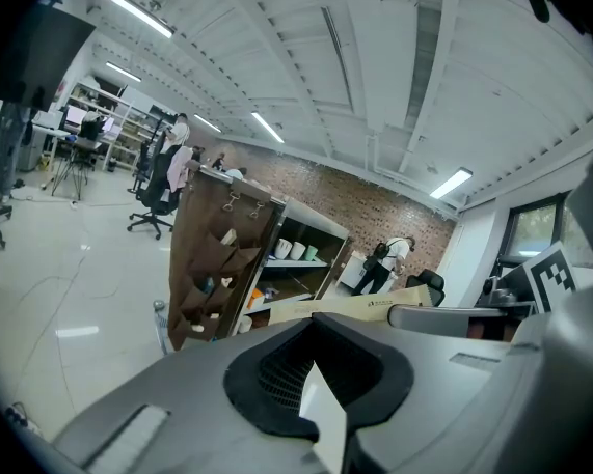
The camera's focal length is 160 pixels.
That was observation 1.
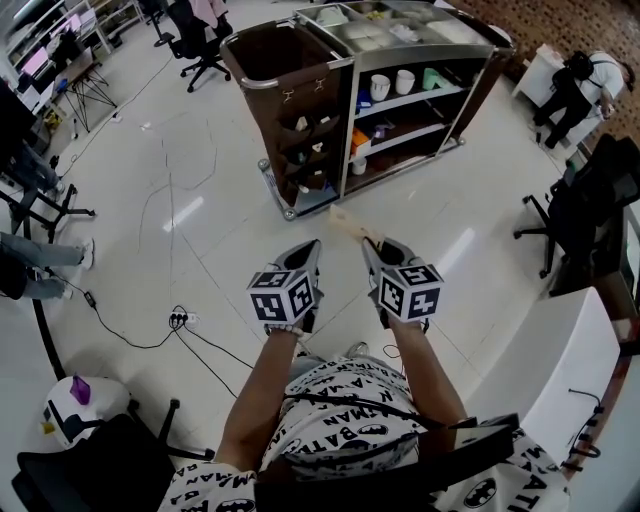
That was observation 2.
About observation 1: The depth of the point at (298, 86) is 5.7 ft.
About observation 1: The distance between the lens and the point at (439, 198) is 8.4 ft.
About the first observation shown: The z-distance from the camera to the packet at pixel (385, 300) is 0.5 ft.
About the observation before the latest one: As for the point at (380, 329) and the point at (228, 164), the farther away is the point at (228, 164).
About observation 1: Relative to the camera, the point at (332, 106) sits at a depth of 6.6 ft.
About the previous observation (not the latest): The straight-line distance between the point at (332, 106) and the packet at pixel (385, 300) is 9.5 ft.
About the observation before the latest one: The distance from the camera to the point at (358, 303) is 0.5 ft.
